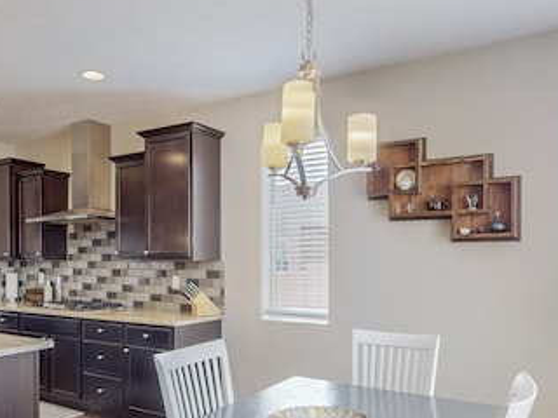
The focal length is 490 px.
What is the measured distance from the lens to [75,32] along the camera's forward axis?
297 centimetres

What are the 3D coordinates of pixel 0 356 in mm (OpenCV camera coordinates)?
(-1432, 761, 2416)

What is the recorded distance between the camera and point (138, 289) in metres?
4.66

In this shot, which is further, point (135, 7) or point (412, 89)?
point (412, 89)

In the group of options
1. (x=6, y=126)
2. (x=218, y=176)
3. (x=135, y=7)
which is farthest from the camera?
(x=6, y=126)

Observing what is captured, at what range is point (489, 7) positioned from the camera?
8.97 feet

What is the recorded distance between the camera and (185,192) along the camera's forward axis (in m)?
3.99

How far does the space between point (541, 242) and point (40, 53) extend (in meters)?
3.33

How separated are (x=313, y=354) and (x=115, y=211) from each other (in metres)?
2.36

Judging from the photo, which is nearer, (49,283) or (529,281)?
(529,281)

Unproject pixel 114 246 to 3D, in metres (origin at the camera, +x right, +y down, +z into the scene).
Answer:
(-1.67, 0.40, 4.91)

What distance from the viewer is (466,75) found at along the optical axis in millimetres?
3242

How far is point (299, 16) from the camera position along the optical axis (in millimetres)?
2796

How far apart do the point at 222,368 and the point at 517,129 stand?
2.24 metres

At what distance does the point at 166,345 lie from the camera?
12.0 feet

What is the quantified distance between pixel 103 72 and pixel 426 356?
2.88m

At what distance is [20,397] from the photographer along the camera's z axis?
249 cm

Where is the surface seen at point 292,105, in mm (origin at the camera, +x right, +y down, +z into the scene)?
(36, -299, 1489)

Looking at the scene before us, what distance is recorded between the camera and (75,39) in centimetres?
307

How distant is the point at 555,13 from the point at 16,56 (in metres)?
3.26

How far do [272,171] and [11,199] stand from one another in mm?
4233

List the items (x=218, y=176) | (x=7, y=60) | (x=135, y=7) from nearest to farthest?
(x=135, y=7)
(x=7, y=60)
(x=218, y=176)

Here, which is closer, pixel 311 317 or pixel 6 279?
pixel 311 317
